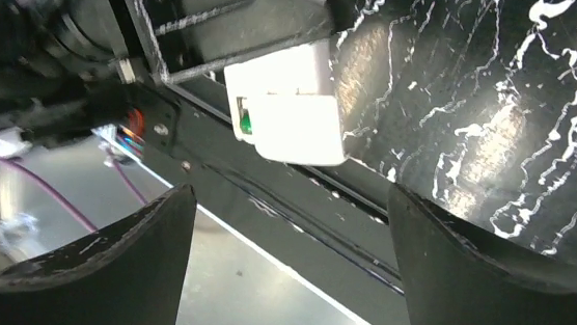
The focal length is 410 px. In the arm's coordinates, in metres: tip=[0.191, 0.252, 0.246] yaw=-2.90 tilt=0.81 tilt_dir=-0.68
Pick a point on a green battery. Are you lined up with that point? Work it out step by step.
Green battery: at (244, 124)
Going straight down, the gripper lands at: (345, 163)
Error right in the picture ≈ -0.058 m
Error up in the picture ≈ 0.013 m
Picture right, in the arm's axes = (cos(yaw), sin(yaw)) = (cos(-2.90), sin(-2.90)) = (-0.971, -0.239)
Picture up, in the arm's axes = (-sin(yaw), cos(yaw)) = (0.239, -0.971)
Move = error right × picture right + error up × picture up = -0.058 × (-0.971, -0.239) + 0.013 × (0.239, -0.971) = (0.059, 0.001) m
New position = tip + move = (0.191, 0.252) + (0.059, 0.001) = (0.250, 0.253) m
Length of the move = √(0.059² + 0.001²) = 0.059 m
Lined up (within 0.02 m)? 0.059 ≥ 0.02, so no
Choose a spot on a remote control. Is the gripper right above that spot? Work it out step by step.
Remote control: at (283, 112)
Going straight down, the gripper lands at: (345, 163)
Error right in the picture ≈ -0.030 m
Error up in the picture ≈ 0.022 m
Picture right, in the arm's axes = (cos(yaw), sin(yaw)) = (cos(-2.90), sin(-2.90)) = (-0.971, -0.239)
Picture up, in the arm's axes = (-sin(yaw), cos(yaw)) = (0.239, -0.971)
Move = error right × picture right + error up × picture up = -0.030 × (-0.971, -0.239) + 0.022 × (0.239, -0.971) = (0.034, -0.014) m
New position = tip + move = (0.191, 0.252) + (0.034, -0.014) = (0.225, 0.238) m
Length of the move = √(0.034² + (-0.014)²) = 0.037 m
Lined up (within 0.02 m)? 0.037 ≥ 0.02, so no
